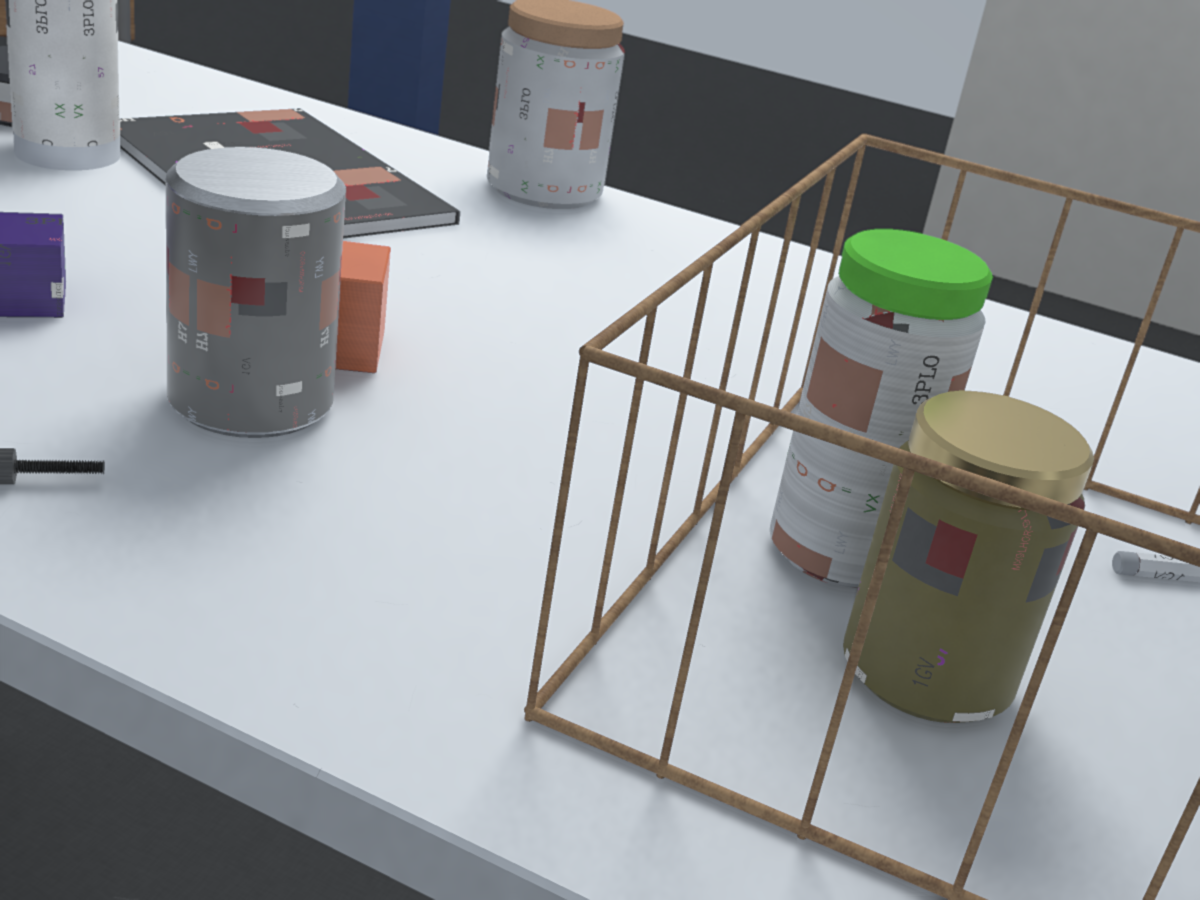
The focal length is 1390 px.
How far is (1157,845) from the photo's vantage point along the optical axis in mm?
465

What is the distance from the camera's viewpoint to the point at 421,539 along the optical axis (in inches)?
22.07

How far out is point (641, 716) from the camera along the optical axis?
484 millimetres

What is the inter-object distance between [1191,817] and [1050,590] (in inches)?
4.50

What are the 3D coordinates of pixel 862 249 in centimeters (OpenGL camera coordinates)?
(10.0, 7.6, -52.7)

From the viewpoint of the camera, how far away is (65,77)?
0.833 meters

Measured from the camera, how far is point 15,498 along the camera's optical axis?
1.785 ft

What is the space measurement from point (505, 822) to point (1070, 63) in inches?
128.75

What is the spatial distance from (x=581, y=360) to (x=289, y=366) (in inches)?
8.99

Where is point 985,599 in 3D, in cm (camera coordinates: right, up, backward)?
(13.1, -5.1, -47.2)

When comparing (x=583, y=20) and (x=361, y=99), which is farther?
(x=361, y=99)

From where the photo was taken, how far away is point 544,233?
2.909 ft

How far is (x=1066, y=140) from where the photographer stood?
3.381 m

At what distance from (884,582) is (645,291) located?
0.369 meters

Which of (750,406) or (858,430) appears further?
(858,430)

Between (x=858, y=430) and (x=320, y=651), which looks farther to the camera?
(x=858, y=430)

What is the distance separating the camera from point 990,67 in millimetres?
3393
